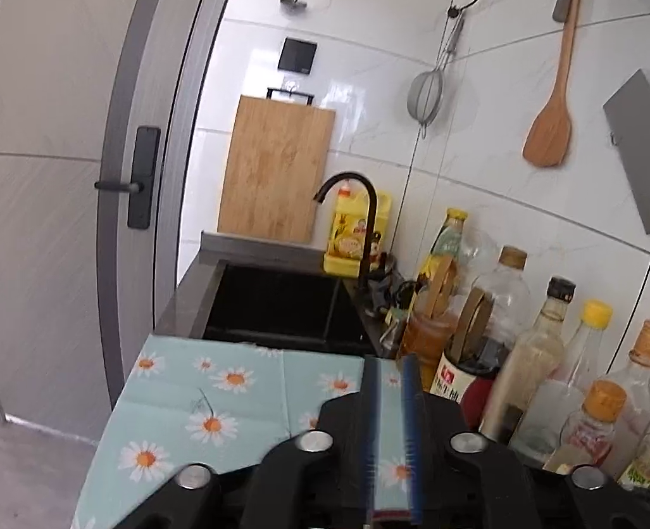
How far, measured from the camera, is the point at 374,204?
90.6cm

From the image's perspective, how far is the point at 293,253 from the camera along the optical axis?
3.501 feet

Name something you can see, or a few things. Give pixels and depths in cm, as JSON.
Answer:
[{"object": "black sink", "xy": [277, 302], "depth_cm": 101.9}, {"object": "wooden board", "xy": [277, 169], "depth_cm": 99.2}]

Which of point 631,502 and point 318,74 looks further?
point 318,74

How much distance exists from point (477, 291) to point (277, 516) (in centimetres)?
44.2

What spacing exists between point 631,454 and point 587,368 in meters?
0.110

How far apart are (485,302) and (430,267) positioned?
0.660 ft

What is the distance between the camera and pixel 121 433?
0.377m

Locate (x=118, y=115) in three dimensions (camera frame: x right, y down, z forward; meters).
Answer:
(-0.592, -0.404, 0.924)

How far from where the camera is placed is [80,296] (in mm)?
1069

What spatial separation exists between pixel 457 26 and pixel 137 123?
2.907 ft

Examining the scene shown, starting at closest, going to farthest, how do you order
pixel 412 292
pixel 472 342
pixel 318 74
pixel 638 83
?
pixel 638 83 < pixel 472 342 < pixel 412 292 < pixel 318 74

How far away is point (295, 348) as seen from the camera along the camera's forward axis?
38.89 inches

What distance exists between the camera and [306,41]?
2.968 feet

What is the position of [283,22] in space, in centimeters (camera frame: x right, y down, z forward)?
(-13.3, -62.7, 88.1)

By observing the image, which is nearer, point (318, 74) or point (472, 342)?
point (472, 342)

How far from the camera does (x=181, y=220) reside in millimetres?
1037

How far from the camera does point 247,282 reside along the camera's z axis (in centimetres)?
99.0
